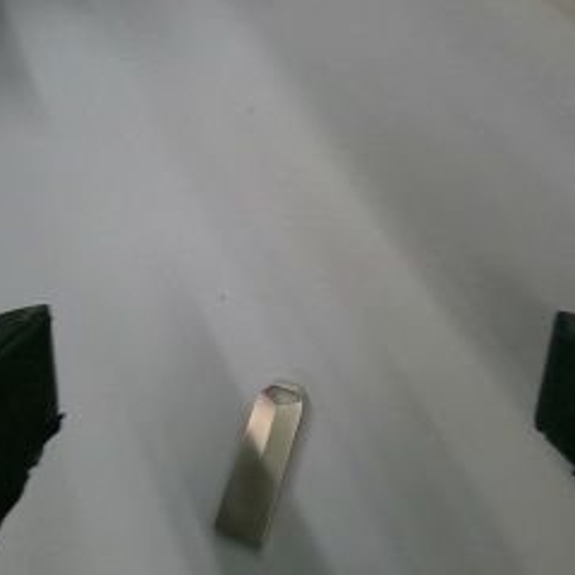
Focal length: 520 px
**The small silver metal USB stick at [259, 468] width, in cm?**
1.2 centimetres

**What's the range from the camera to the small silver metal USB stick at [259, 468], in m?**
0.126 metres

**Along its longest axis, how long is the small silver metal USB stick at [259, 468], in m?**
0.039 metres

